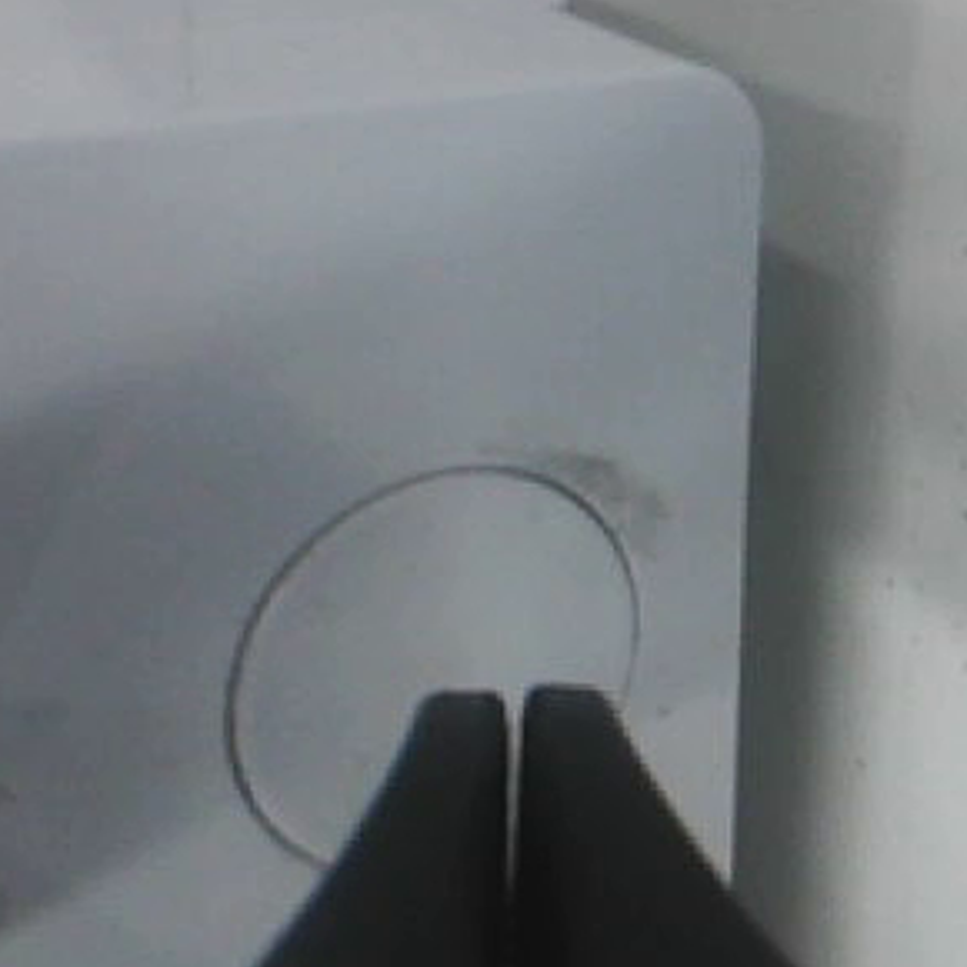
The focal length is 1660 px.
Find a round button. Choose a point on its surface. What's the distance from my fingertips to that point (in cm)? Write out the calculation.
Where the fingertips would meet: at (502, 813), depth ≈ 12.0 cm
Round button: at (478, 575), depth ≈ 13.2 cm
Forward = object depth - fingertip depth = 13.2 - 12.0 = 1.2 cm
Right of the fingertips ≈ -0.2 cm
Down from the fingertips ≈ -1.6 cm
Total distance = √(forward² + right² + down²) = √(1.2² + (-0.2)² + (-1.6)²) = 2.0 cm
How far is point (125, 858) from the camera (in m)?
0.126
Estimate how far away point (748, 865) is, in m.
0.187
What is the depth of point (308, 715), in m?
0.129
